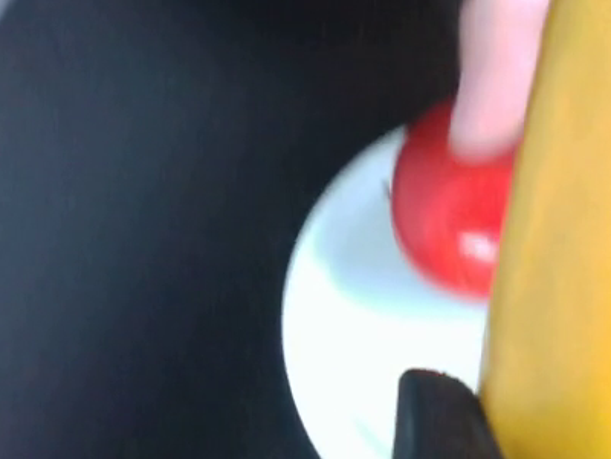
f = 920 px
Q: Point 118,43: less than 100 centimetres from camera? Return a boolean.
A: true
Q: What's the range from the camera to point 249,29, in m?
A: Point 249,29 sits about 0.444 metres away.
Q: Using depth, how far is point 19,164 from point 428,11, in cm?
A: 23.2 centimetres
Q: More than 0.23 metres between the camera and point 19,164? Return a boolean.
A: true
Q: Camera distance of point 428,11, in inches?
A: The camera is 16.3 inches from point 428,11.
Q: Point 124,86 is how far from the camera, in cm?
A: Close to 47.1 centimetres.
